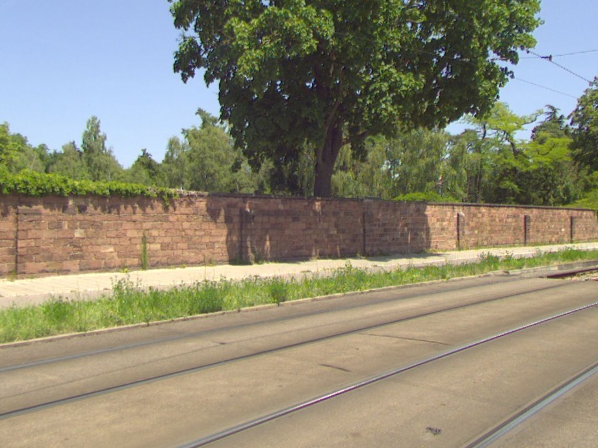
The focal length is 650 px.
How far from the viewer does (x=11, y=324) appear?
25.2 feet

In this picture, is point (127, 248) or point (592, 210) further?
point (592, 210)

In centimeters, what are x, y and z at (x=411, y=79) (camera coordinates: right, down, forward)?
(351, -439, 2059)

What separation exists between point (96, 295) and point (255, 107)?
10.1 metres

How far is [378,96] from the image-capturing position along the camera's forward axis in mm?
20515

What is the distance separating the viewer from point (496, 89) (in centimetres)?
2322

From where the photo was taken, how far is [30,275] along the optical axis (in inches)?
542

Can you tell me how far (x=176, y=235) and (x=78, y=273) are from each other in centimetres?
300

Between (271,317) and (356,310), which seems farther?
(356,310)

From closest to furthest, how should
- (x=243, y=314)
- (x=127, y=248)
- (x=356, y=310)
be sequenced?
(x=243, y=314), (x=356, y=310), (x=127, y=248)

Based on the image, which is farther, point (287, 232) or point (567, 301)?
point (287, 232)

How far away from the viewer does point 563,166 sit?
71.4m

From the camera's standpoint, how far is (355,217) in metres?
23.1

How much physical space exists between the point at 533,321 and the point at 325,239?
40.9ft

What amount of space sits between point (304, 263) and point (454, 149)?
4165cm

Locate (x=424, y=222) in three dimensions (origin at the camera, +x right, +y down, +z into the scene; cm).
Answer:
(509, -6, 2679)

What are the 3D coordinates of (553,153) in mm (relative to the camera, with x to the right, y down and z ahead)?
(26946, -7261, 70707)

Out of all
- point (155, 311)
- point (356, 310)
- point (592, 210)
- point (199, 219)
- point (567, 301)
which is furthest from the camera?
point (592, 210)

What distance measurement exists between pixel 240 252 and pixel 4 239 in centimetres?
706

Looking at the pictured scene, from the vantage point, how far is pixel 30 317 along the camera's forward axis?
8436 mm

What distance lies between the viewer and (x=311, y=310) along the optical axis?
1057 cm

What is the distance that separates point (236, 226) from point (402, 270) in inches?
196

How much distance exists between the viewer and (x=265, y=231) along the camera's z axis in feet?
64.6
